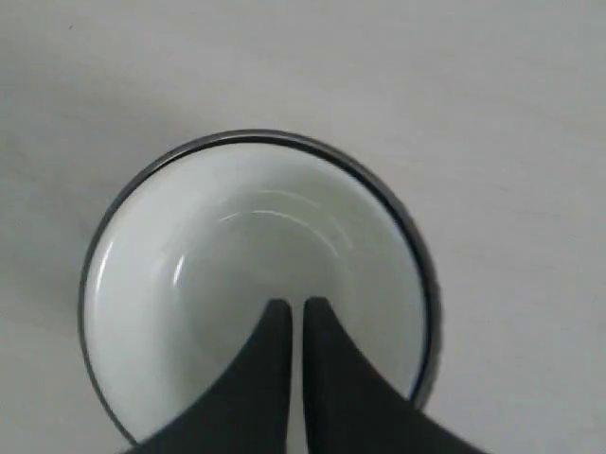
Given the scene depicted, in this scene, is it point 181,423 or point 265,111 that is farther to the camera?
point 265,111

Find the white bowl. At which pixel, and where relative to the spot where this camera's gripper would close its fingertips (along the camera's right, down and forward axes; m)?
(209, 274), offset (-0.044, 0.000, 0.104)

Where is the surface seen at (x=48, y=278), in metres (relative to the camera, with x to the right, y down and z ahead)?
(-0.143, 0.040, 0.266)

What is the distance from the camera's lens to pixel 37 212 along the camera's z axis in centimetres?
26.9

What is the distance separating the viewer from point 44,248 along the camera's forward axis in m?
0.267

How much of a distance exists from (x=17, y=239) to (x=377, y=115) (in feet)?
0.710

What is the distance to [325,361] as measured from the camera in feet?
0.281

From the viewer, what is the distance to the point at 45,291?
0.871 feet

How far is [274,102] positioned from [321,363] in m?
0.205

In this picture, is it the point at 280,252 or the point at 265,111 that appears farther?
the point at 265,111

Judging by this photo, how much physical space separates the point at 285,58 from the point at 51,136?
143 millimetres

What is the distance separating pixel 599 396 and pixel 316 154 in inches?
7.90

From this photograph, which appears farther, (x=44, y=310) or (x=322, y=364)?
(x=44, y=310)

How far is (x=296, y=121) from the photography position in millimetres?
267

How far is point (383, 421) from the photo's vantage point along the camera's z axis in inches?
2.63

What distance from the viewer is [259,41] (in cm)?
27.3

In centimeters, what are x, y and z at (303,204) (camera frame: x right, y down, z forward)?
(0.1, -0.2, 20.9)

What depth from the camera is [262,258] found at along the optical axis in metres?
0.230
